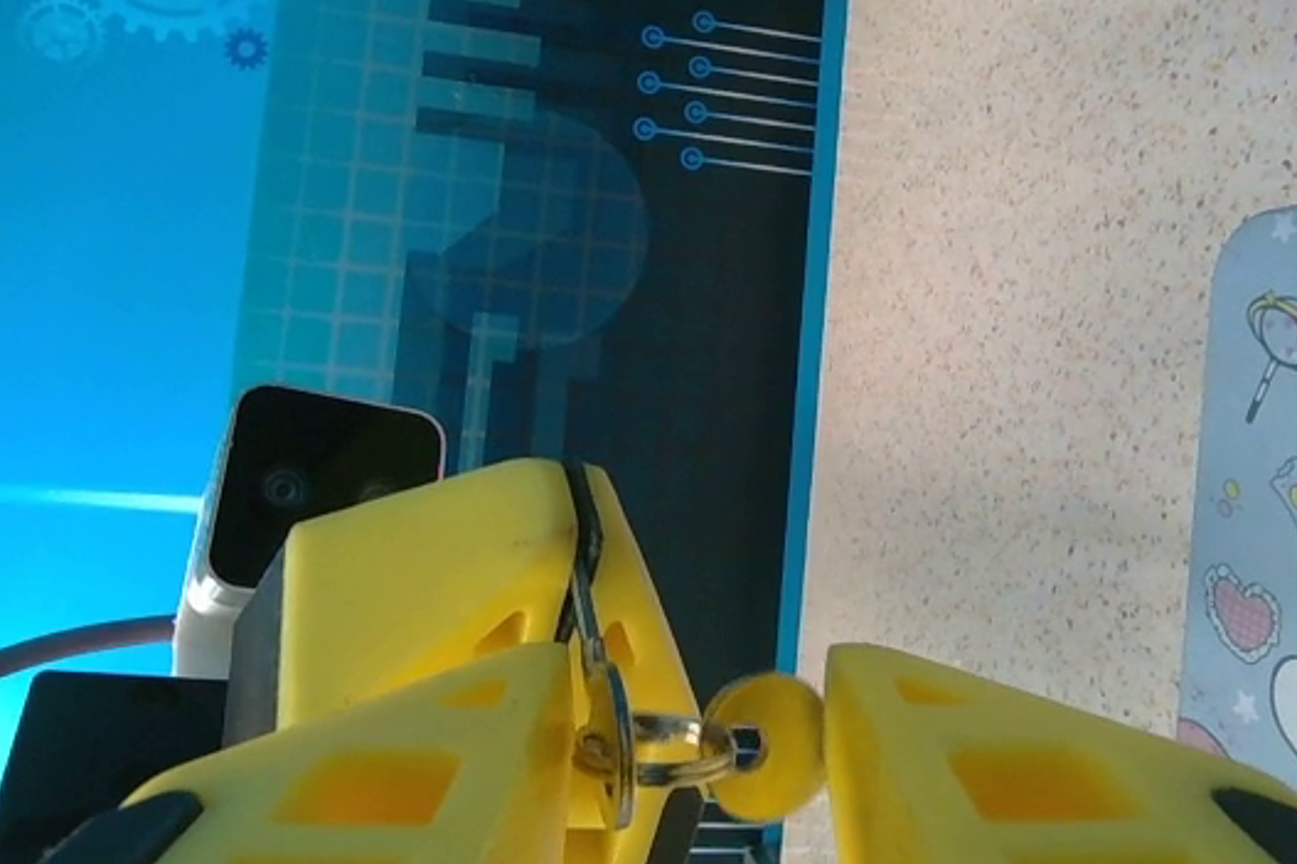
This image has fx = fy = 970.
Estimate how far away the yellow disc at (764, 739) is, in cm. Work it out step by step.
True span ≈ 1.4 cm
Endpoints: (762, 675), (768, 820)
Span in pixels = √((768 − 762)² + (820 − 675)²) = 145 px
Depth = focal length × true span / span in pixels = 970 × 1.4 / 145 = 9.4 cm
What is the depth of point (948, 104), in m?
0.513
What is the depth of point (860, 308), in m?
0.610
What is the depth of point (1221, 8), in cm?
31.5
